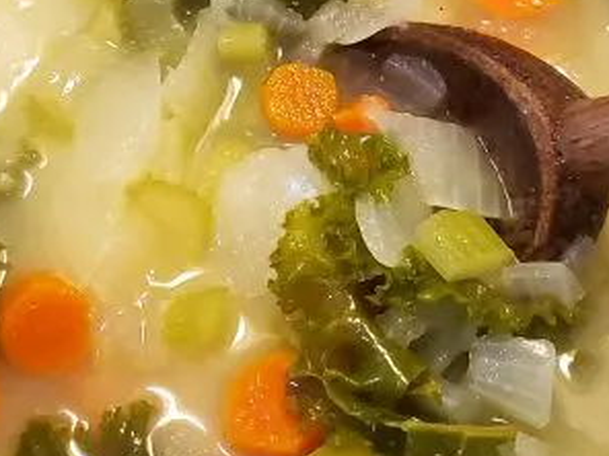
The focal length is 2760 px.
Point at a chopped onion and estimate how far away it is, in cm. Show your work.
Pixel: (449, 165)
Endpoints: (387, 116), (509, 216)
Span in pixels = sqrt((509 - 387)**2 + (216 - 116)**2) = 158 px
Physical span ~ 2.6 cm
Depth = focal length * physical span / span in pixels = 2760 * 2.6 / 158 = 45.4 cm
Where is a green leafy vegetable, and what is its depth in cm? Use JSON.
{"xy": [402, 383], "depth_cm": 43.7}
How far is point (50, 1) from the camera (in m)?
0.50
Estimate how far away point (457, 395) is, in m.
0.44
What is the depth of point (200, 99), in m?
0.48
